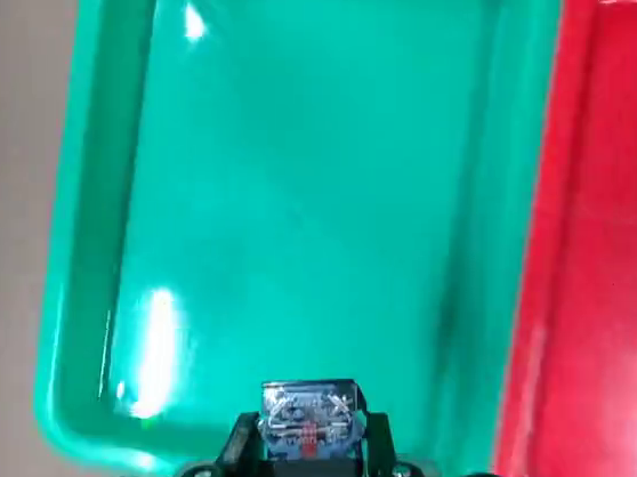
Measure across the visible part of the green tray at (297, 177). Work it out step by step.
Physical span ≈ 26.1 cm
Edge pixels: (54, 204), (522, 256)
Span in pixels = √((522 - 54)² + (256 - 204)²) = 471 px
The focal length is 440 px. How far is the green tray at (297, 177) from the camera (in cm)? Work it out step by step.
Depth = focal length × physical span / span in pixels = 440 × 26.1 / 471 = 24.4 cm
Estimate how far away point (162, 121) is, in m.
0.275
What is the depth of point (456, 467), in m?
0.241
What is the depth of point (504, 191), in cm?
23.3
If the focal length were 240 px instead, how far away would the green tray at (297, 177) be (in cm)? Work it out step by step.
Depth = focal length × physical span / span in pixels = 240 × 26.1 / 471 = 13.3 cm
